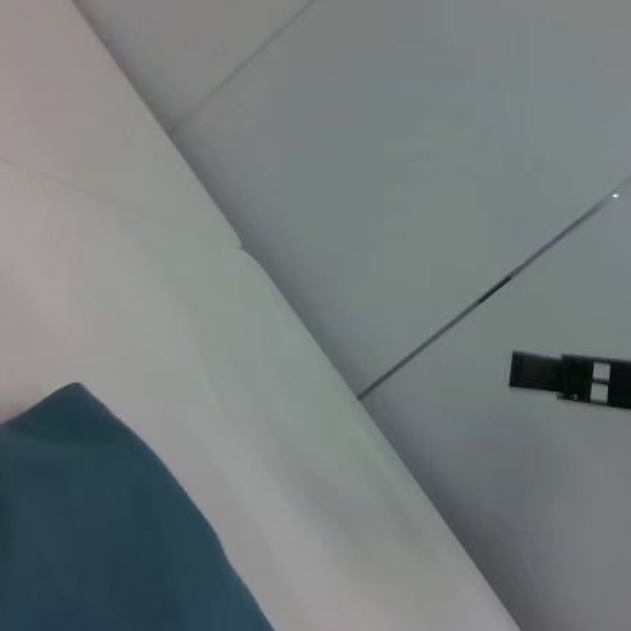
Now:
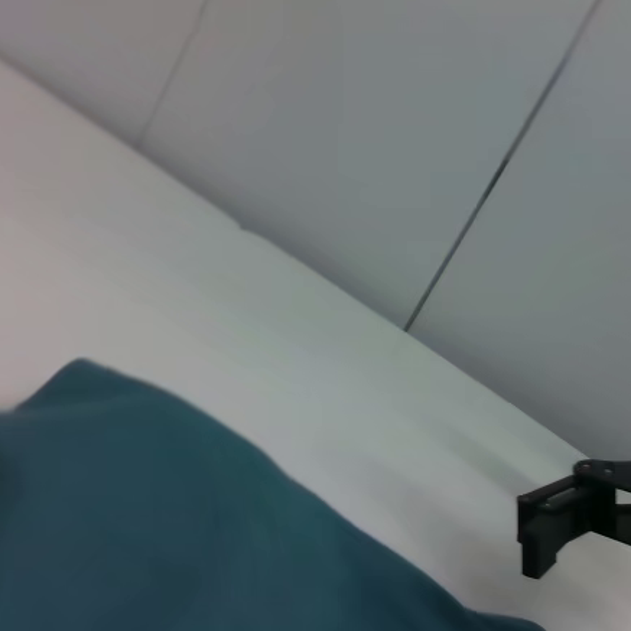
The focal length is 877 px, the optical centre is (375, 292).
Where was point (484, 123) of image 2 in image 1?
[500, 237]
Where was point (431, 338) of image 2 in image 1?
[382, 420]
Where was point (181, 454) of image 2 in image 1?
[148, 528]
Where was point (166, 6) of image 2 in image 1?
[245, 16]
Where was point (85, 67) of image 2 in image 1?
[148, 41]
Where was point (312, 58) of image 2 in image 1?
[364, 117]
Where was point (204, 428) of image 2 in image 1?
[173, 502]
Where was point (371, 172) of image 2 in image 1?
[381, 241]
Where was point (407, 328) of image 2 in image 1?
[361, 397]
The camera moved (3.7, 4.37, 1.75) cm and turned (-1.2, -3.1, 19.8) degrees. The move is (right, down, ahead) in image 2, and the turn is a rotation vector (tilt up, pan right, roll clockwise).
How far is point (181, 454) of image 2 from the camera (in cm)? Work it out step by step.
Same point in image 1: (148, 528)
Lens distortion: small
Without the rotation = (148, 528) rotated by (1.2, 3.1, -19.8) degrees = (287, 560)
Parallax in x = 287 - 181 = 106 px
Pixels from centre = 287 - 375 = -88 px
Depth = (focal length * move right - pixels from centre * move ahead) / parallax = (877 * 3.7 - (-88) * 1.75) / 106 = (3244.9 - (-154)) / 106 = 3398.9 / 106 = 32.1 cm
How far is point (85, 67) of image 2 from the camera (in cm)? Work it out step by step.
Same point in image 1: (148, 41)
Lens distortion: small
Without the rotation = (148, 41) rotated by (1.2, 3.1, -19.8) degrees = (122, 108)
Parallax in y = 108 - 67 = 41 px
Pixels from centre = 108 - 292 = -184 px
Depth = (focal length * move down - pixels from centre * move ahead) / parallax = (877 * 4.37 - (-184) * 1.75) / 41 = (3832.49 - (-322)) / 41 = 4154.49 / 41 = 101.3 cm
